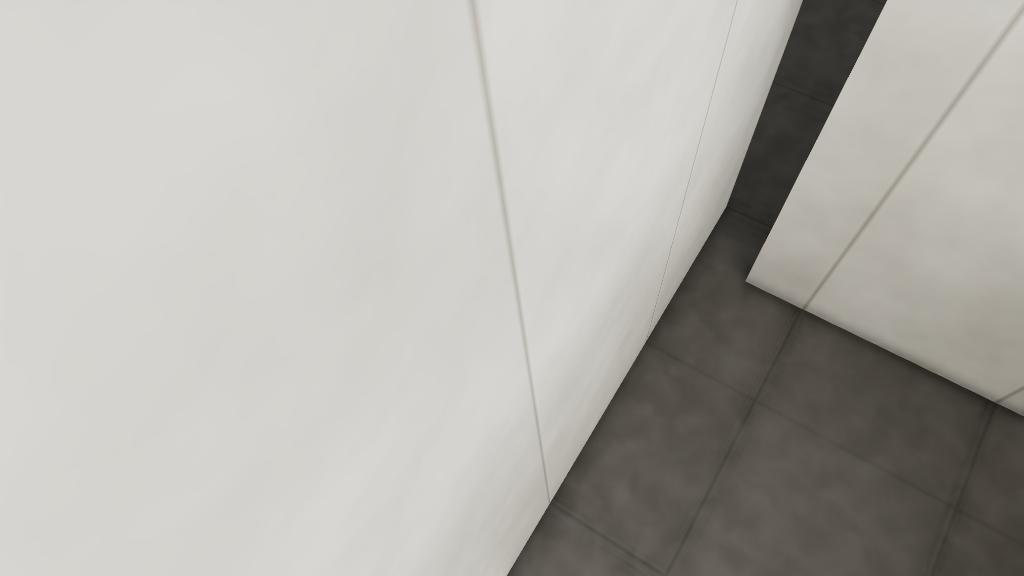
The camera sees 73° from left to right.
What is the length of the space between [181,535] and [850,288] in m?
1.006

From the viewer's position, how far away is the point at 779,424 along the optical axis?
41.25 inches

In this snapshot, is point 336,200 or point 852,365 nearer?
point 336,200

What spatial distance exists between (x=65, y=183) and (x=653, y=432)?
1.010m

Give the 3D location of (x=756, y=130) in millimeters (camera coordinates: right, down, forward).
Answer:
(457, -294, 1291)

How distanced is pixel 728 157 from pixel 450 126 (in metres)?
0.764

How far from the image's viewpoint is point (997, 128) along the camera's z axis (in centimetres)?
68.1

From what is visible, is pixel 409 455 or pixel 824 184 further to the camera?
pixel 824 184

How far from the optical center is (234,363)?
18.8cm

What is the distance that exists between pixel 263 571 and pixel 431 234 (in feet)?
0.479

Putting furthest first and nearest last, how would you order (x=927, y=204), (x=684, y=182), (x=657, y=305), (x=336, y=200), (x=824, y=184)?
(x=657, y=305), (x=824, y=184), (x=927, y=204), (x=684, y=182), (x=336, y=200)

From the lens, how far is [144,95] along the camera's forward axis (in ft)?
0.413

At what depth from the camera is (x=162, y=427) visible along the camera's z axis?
0.175 meters

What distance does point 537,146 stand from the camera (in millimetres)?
306

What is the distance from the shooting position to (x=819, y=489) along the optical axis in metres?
1.002

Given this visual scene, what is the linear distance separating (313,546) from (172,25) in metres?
0.238

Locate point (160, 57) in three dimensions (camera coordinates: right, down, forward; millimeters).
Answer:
(-64, -42, 125)

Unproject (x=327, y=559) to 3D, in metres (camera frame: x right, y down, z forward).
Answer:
(-0.086, 0.127, 0.322)

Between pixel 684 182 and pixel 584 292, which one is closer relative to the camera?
pixel 584 292

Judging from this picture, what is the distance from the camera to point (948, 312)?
0.936 meters

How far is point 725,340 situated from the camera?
3.653ft

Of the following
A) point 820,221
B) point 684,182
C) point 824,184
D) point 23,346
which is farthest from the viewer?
point 820,221

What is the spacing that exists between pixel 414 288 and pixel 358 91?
0.100 metres
